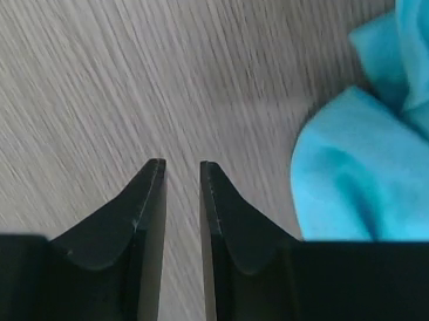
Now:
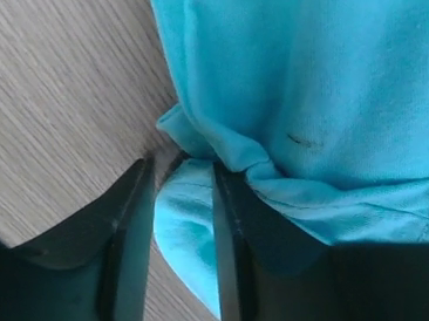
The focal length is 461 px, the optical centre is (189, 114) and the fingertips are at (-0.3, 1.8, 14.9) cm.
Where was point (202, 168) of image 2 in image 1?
[361, 98]
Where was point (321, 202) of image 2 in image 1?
out of view
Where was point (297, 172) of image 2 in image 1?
out of view
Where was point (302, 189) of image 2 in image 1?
out of view
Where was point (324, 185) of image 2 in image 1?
out of view
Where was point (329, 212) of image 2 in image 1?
out of view
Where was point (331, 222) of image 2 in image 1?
out of view
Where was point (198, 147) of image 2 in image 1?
[384, 67]
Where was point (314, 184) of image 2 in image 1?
out of view
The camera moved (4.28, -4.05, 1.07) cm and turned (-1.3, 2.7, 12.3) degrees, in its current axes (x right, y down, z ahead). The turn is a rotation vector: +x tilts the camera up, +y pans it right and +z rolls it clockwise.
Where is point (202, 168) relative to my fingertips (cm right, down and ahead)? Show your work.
Same point in image 1: (361, 98)
Lens distortion: small
Corrected for the turn = (361, 98) rotated by (1.3, -2.7, -12.3) degrees = (329, 54)
Disparity in x = 329 - 202 = 127 px
Pixels from centre = 329 - 189 = 140 px
Depth = (focal length × move right - pixels from centre × move ahead) / disparity = (461 × 4.28 - 140 × 1.07) / 127 = (1973.08 - 149.8) / 127 = 1823.28 / 127 = 14.4 cm
Right of the camera = (x - centre x) × depth / focal length = (202 - 189) × 14.4 / 461 = 0.4 cm
Down from the camera = (y - centre y) × depth / focal length = (168 - 114) × 14.4 / 461 = 1.7 cm
Offset = (right, down, depth) - fingertips = (0.4, 1.7, 14.4) - (-0.3, 1.8, 14.9) = (0.7, -0.1, -0.5) cm
If I closed now, would that point be between the fingertips? yes
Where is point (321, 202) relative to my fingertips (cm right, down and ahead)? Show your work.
Same point in image 1: out of view, so can't triangulate
Estimated depth ≈ 13.0 cm
Right of the camera = (x - centre x) × depth / focal length = (321 - 189) × 13.0 / 461 = 3.7 cm
Down from the camera = (y - centre y) × depth / focal length = (202 - 114) × 13.0 / 461 = 2.5 cm
Offset = (right, down, depth) - fingertips = (3.7, 2.5, 13.0) - (-0.3, 1.8, 14.9) = (4.0, 0.7, -1.9) cm
If I closed now, would that point be between the fingertips? maybe
